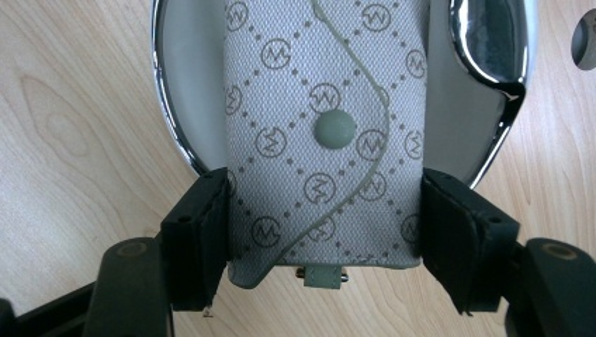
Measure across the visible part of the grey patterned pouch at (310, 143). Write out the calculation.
Actual span ~ 5.3 cm
Edge pixels: (228, 143), (420, 143)
Span in the image = 420 - 228 = 192 px
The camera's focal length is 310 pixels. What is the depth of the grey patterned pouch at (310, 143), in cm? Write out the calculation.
Distance from the camera = focal length * actual span / span in the image = 310 * 5.3 / 192 = 8.6 cm
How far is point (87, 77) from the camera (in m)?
0.15
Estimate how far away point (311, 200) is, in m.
0.08
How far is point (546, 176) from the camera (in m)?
0.28
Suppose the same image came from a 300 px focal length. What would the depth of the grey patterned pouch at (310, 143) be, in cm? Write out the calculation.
Distance from the camera = focal length * actual span / span in the image = 300 * 5.3 / 192 = 8.3 cm
